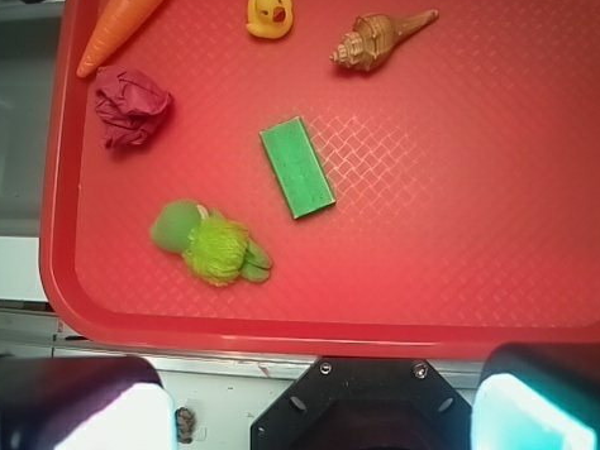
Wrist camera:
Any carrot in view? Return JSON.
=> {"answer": true}
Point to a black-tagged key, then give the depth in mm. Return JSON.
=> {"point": null, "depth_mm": null}
